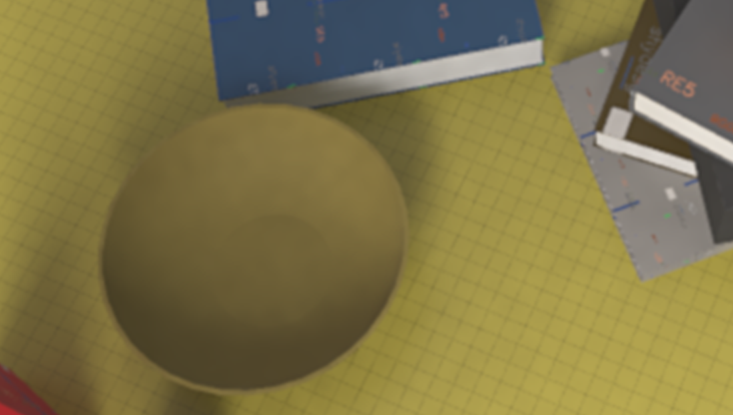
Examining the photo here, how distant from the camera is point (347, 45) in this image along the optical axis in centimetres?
84.4

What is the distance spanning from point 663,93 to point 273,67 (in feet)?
0.920

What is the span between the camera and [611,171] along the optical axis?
0.801 meters

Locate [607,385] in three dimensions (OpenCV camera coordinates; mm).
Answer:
(154, 114, 758)

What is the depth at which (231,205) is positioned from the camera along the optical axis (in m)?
0.843

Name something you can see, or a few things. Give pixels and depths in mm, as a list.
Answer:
- bowl (253, 249): 830 mm

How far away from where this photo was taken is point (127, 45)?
0.914m

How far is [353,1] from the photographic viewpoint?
85.7 cm

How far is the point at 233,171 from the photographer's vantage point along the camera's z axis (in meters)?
0.840

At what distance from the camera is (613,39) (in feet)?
2.805

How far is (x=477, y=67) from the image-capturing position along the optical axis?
849 mm

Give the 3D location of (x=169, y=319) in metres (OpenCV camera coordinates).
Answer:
(-0.126, 0.073, 0.805)
